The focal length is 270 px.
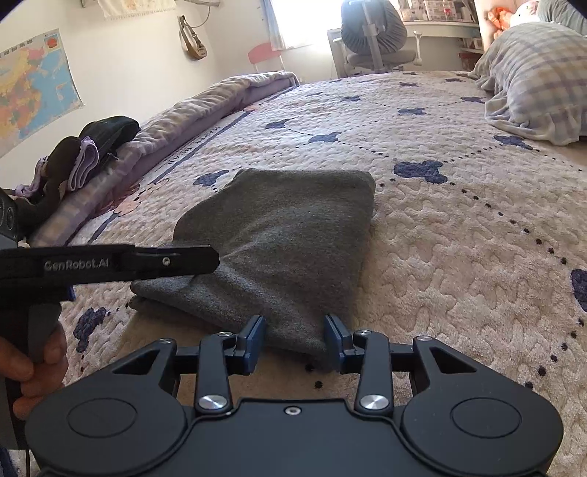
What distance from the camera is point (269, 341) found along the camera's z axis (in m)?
0.14

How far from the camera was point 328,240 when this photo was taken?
0.19m

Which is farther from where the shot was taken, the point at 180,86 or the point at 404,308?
the point at 180,86

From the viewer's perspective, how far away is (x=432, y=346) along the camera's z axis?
0.08 m

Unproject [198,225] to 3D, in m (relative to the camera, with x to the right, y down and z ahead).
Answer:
(-0.094, -0.031, 0.255)

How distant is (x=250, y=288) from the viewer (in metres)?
0.16

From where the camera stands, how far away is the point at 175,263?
6.20 inches

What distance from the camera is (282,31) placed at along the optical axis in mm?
1954

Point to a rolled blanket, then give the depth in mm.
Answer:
[206,110], 751 mm

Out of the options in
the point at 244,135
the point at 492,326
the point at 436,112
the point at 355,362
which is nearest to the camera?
the point at 355,362

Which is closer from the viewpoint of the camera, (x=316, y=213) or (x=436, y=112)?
(x=316, y=213)

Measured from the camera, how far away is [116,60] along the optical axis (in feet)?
4.45

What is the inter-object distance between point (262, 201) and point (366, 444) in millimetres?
224

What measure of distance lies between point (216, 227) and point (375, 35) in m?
1.55

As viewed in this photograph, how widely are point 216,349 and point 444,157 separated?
33.3cm

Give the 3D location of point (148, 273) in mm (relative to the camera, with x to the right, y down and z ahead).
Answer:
(-86, 10, 145)

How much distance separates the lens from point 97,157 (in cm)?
46.2

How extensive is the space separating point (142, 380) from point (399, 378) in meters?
0.12
